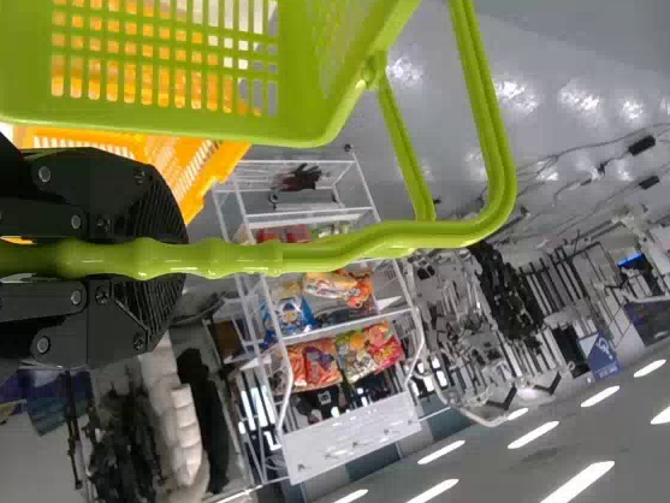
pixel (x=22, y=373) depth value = 3.89 metres
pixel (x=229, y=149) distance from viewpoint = 0.64 metres
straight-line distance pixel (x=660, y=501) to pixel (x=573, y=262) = 4.87 metres
